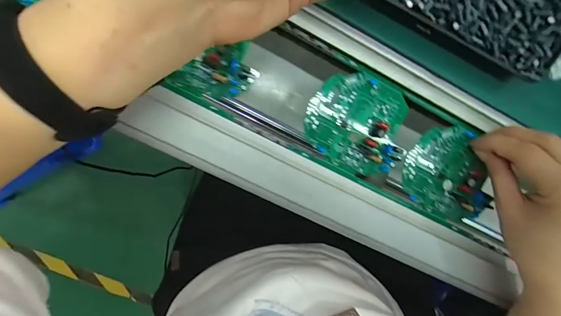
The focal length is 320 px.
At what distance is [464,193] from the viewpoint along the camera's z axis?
30.0 centimetres

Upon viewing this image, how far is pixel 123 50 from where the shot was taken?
6.18 inches

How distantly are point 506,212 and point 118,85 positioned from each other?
30.1 cm

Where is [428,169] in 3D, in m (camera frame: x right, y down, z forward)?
(0.141, 0.011, 0.302)

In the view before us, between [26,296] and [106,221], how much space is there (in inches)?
33.18

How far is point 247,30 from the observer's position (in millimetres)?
176

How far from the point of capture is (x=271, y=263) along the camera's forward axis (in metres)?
0.39

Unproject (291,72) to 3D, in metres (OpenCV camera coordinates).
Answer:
(0.017, -0.129, 0.476)

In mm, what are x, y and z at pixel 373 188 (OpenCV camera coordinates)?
(89, 29, 305)

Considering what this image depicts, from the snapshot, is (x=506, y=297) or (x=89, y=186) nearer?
(x=506, y=297)

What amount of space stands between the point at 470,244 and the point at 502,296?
6.0cm

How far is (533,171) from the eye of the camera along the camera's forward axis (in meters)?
0.25

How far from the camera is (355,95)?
0.28 metres

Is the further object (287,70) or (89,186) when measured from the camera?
(89,186)

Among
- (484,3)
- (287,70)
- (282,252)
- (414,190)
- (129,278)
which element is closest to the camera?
(484,3)

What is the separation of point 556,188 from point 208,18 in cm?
26.6

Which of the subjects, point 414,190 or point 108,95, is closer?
point 108,95

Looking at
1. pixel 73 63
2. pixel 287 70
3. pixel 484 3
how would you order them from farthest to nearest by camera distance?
pixel 287 70 → pixel 484 3 → pixel 73 63

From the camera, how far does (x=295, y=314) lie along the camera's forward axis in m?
0.29

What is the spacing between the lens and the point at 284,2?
188mm

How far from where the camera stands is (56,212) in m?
0.88

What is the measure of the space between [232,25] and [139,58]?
0.167ft

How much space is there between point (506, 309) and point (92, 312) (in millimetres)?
1000
